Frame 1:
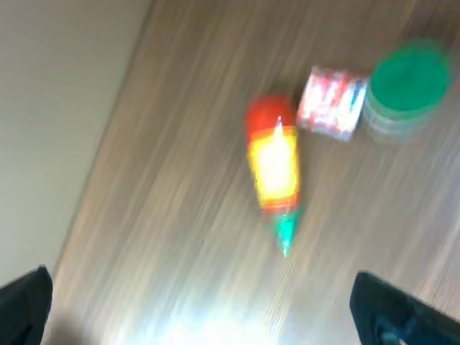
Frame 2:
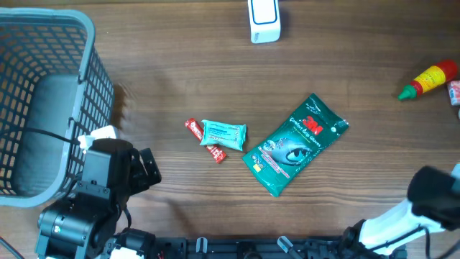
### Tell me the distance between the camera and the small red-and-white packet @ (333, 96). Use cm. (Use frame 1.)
38.1

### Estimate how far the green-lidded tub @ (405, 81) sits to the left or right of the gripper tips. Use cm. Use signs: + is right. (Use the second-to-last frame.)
+19.7

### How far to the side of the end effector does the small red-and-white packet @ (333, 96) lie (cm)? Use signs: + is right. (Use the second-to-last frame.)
+16.1

